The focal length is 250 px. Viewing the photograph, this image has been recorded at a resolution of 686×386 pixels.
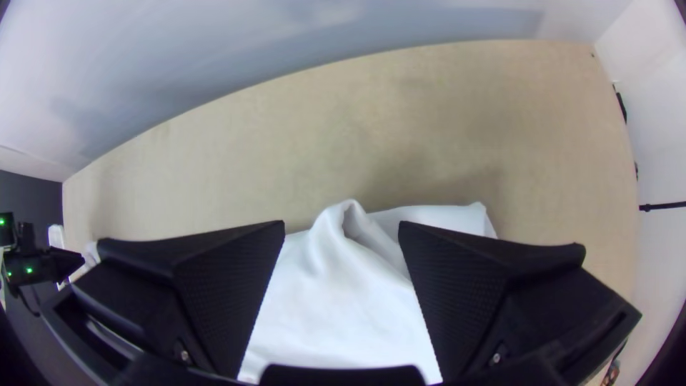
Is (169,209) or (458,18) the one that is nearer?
(169,209)

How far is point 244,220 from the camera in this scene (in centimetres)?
21.4

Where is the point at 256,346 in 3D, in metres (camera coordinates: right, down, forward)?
(-0.086, 0.180, 0.182)

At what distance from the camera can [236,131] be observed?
0.756 feet

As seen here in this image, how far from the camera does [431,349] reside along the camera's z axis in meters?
0.16

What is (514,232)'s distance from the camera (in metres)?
0.17

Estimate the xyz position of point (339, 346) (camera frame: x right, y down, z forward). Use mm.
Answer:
(-4, 162, 174)

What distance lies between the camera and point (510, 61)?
19.6 centimetres

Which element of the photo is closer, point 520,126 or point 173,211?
point 520,126

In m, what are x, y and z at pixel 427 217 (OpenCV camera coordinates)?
(0.057, 0.036, 0.156)

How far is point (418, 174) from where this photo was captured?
0.644 feet

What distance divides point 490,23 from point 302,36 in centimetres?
32.2

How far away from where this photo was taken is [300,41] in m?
0.34

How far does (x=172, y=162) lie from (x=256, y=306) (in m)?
0.24

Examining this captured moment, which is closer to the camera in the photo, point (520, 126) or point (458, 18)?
point (520, 126)

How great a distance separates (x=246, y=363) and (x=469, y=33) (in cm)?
57.6

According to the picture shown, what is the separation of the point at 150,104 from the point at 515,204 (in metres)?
0.61

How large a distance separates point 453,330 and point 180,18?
0.38m

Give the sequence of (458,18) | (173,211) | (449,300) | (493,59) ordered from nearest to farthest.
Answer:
(449,300), (493,59), (173,211), (458,18)

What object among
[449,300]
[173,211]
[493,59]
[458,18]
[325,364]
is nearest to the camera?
[449,300]

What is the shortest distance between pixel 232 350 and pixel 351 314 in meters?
0.14

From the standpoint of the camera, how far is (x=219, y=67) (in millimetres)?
353

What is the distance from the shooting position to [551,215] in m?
0.17
